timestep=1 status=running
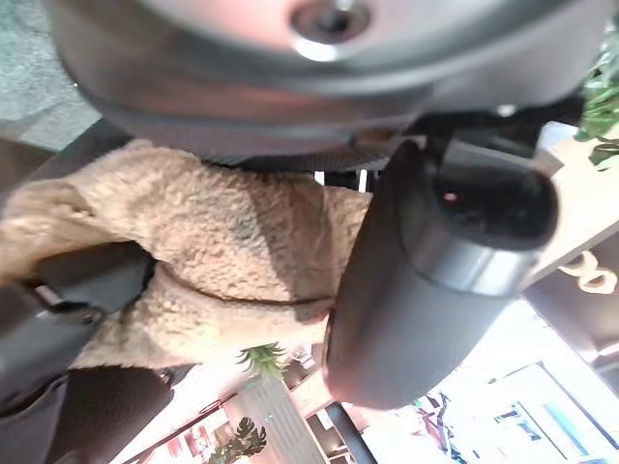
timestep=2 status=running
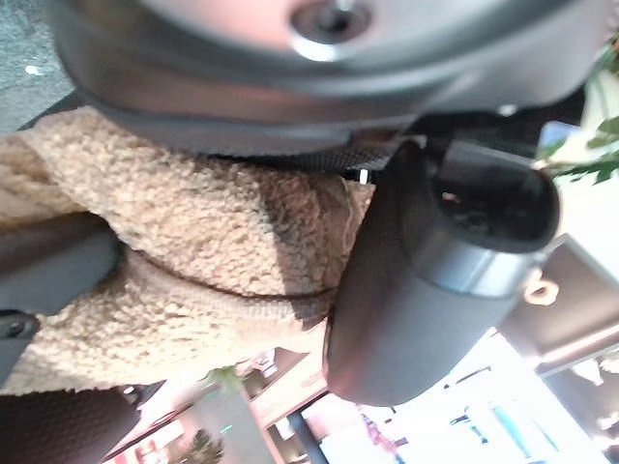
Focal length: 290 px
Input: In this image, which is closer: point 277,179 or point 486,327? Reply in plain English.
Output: Pretty sure it's point 486,327.
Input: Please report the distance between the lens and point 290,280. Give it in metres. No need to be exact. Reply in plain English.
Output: I'd say 0.10 m.
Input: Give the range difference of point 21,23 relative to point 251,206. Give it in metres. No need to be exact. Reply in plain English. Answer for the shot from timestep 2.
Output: About 0.11 m further away.
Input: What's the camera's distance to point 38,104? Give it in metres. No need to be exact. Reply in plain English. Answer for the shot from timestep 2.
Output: 0.25 m from the camera.
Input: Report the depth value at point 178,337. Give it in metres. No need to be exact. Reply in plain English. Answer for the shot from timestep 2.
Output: Around 0.10 m.
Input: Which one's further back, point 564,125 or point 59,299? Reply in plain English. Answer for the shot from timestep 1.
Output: point 59,299
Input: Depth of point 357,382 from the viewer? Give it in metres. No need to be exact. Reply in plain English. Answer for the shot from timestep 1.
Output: Somewhere near 0.08 m.
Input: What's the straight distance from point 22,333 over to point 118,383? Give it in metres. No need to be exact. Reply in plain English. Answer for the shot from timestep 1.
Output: I'd say 0.08 m.
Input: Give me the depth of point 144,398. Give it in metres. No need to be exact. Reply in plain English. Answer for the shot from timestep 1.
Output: Depth: 0.17 m.
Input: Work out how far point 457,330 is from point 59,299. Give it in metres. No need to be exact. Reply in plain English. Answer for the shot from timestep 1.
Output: Estimated: 0.13 m.
